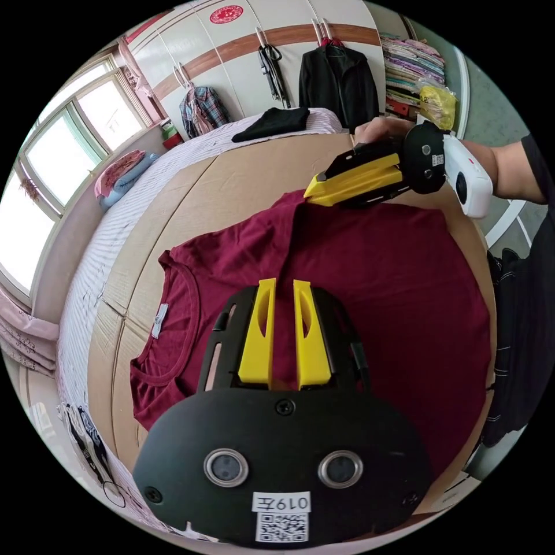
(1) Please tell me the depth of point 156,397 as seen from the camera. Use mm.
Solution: Around 204 mm.
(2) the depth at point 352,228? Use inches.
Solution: Close to 9.5 in.
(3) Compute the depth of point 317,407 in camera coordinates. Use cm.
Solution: It's roughly 4.6 cm from the lens.
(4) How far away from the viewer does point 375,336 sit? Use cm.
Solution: Approximately 17.7 cm.
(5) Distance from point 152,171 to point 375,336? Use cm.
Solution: About 186.3 cm, straight-line.
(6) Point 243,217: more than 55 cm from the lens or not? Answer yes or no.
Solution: No
